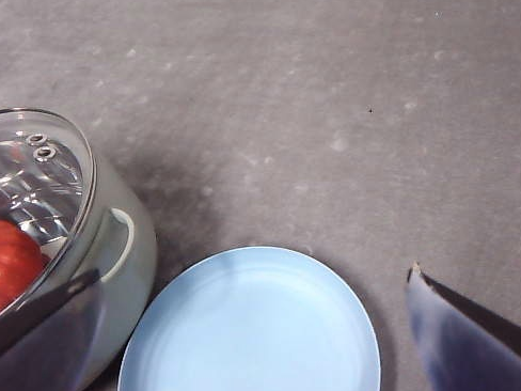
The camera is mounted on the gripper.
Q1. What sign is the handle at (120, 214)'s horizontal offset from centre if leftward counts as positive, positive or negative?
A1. positive

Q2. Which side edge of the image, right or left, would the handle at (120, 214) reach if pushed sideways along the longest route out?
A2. right

